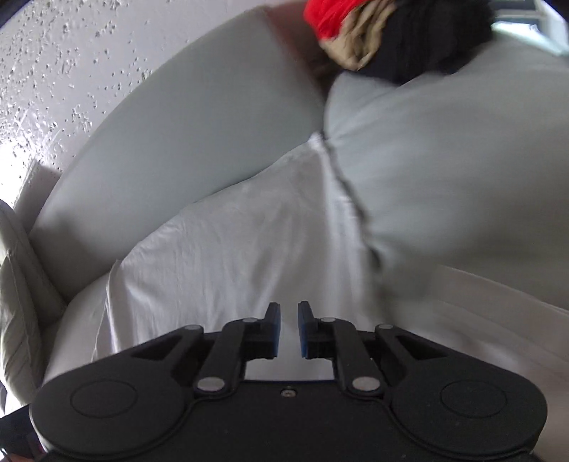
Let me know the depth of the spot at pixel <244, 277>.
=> 24.8 centimetres
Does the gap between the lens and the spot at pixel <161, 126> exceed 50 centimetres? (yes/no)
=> no
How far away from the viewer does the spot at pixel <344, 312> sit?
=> 18.1 centimetres
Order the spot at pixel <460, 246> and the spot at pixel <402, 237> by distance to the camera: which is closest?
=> the spot at pixel <460, 246>
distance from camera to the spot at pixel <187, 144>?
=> 35.7 centimetres
